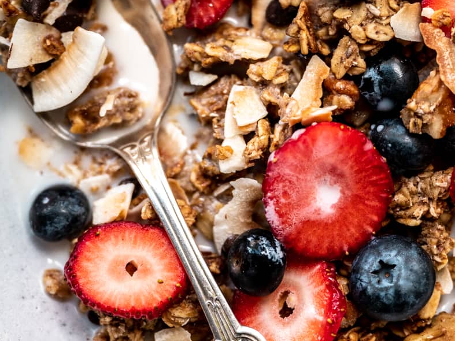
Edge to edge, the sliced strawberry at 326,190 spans 0.025 meters.
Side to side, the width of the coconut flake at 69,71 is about 0.009 meters.
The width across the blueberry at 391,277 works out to 0.017 meters.
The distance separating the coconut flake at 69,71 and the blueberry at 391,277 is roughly 0.079 meters.
